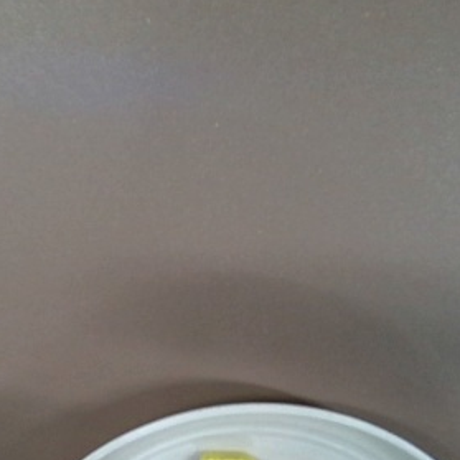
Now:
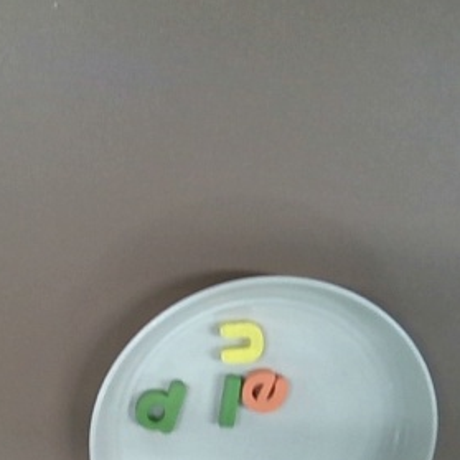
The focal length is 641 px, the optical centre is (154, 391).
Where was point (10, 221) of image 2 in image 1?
out of view
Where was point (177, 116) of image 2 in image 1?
[163, 152]
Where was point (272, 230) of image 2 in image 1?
[291, 328]
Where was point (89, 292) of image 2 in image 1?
[19, 390]
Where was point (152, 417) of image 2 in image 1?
out of view
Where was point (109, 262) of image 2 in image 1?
[49, 352]
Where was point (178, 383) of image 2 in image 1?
out of view
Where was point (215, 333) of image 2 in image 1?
out of view
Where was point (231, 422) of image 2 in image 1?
out of view
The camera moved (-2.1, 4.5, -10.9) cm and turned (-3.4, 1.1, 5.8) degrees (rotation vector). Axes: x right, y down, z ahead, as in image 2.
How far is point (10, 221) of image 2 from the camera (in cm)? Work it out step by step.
In image 1: out of view, so can't triangulate
Depth ≈ 33.4 cm
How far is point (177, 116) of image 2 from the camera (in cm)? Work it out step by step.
In image 1: (163, 152)
Lens distortion: small
Corrected for the turn = (163, 152) rotated by (3.4, -1.1, -5.8) degrees = (124, 109)
Shift in x = 124 - 177 = -53 px
Pixels from centre = 124 - 154 = -30 px
Depth = (focal length × move right - pixels from centre × move ahead) / shift = (641 × (-2.1) - (-30) × (-10.9)) / (-53) = (-1346.1 - 327) / (-53) = -1673.1 / (-53) = 31.6 cm
